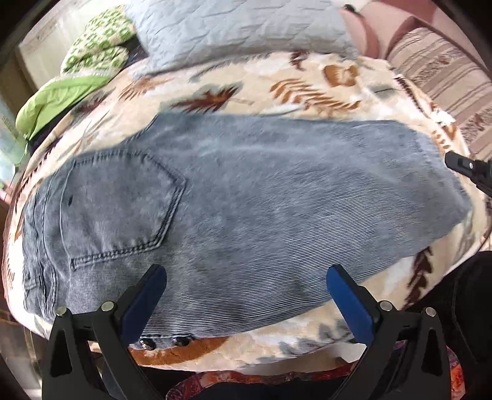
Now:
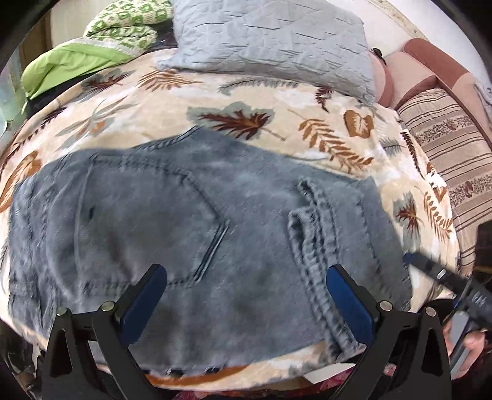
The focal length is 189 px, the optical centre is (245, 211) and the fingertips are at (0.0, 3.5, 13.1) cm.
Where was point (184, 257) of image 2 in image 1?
[144, 222]
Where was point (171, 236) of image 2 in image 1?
[132, 207]
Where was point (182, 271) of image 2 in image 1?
[143, 236]
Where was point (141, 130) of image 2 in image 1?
[121, 133]
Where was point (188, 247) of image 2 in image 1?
[148, 213]
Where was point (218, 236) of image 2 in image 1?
[175, 198]
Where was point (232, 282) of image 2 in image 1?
[192, 242]
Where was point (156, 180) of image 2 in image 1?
[120, 164]
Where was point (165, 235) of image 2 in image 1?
[127, 207]
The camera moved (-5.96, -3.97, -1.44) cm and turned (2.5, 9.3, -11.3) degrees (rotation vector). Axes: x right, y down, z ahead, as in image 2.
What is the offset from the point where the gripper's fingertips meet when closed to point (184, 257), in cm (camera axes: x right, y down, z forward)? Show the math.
In image 1: (144, 222)
Lens distortion: too large to triangulate
Depth ≈ 14.3 cm
Right of the camera ≈ -4.9 cm
Down from the camera ≈ 3.7 cm
Offset = (right, down, depth) - fingertips = (-4.9, 3.7, 14.3) - (0.0, 3.5, 13.1) = (-4.9, 0.2, 1.2) cm
Is that point where the fingertips would close? maybe
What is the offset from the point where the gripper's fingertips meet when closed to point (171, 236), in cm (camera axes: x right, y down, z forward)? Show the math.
In image 1: (132, 207)
Lens distortion: too large to triangulate
Depth ≈ 14.1 cm
Right of the camera ≈ -5.9 cm
Down from the camera ≈ 2.0 cm
Offset = (right, down, depth) - fingertips = (-5.9, 2.0, 14.1) - (0.0, 3.5, 13.1) = (-5.9, -1.5, 1.0) cm
Is that point where the fingertips would close? no
